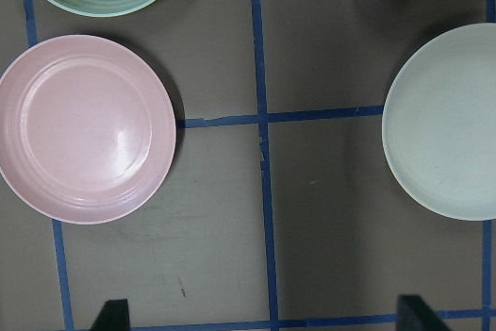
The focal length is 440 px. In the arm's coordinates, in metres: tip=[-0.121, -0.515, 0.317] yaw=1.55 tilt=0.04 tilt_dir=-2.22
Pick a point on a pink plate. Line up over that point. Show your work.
Pink plate: pixel (82, 121)
Spot straight below the gripper: (248, 175)
Offset right in the picture ≈ -0.181 m
Offset up in the picture ≈ 0.063 m
Picture right, in the arm's axes = (cos(yaw), sin(yaw)) = (cos(1.55), sin(1.55)) = (0.021, 1.000)
Picture up, in the arm's axes = (-sin(yaw), cos(yaw)) = (-1.000, 0.021)
Move = offset right · picture right + offset up · picture up = -0.181 · (0.021, 1.000) + 0.063 · (-1.000, 0.021) = (-0.067, -0.180) m
New position = tip + move = (-0.121, -0.515) + (-0.067, -0.180) = (-0.188, -0.695) m
Distance to move = √((-0.067)² + (-0.180)²) = 0.192 m
Already lined up (within 0.02 m)? 0.192 ≥ 0.02, so no
